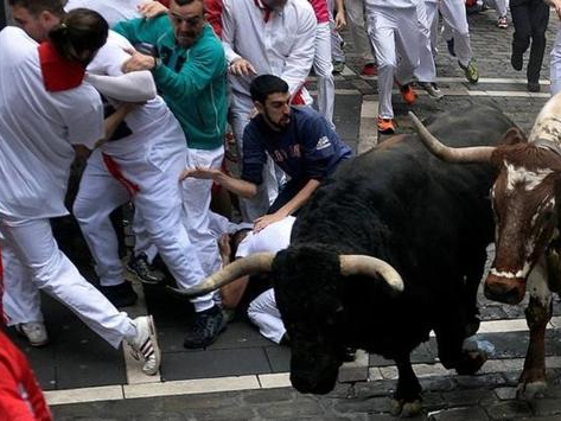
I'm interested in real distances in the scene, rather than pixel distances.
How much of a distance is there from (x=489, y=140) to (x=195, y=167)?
6.54ft

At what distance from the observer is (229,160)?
9.12 metres

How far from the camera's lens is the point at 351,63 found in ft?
45.5

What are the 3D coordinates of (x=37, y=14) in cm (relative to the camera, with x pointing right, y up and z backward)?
(-142, 114, -588)

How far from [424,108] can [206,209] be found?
218 inches

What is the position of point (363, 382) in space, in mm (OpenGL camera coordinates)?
(536, -1111, -6490)

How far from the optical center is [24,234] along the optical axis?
20.3 feet

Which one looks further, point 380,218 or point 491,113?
point 491,113

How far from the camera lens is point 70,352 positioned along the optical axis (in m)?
6.73

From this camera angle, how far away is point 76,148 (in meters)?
6.30

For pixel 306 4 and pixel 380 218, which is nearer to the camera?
pixel 380 218

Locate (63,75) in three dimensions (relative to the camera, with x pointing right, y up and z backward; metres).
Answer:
(-1.26, 0.78, -5.83)

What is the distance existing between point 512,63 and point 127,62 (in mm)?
8398

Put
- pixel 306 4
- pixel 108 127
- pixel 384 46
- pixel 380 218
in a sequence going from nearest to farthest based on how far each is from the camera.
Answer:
pixel 380 218 < pixel 108 127 < pixel 306 4 < pixel 384 46

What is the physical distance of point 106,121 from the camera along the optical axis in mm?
6540

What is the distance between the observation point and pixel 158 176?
6881 millimetres

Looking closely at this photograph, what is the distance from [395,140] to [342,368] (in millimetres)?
1575

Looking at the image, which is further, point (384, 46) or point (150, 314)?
point (384, 46)

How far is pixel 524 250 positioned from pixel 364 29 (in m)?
8.13

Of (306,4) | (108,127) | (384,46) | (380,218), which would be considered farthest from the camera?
(384,46)

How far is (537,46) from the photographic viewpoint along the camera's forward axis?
1300 centimetres

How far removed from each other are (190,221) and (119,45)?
1414mm

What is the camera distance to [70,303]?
6.29m
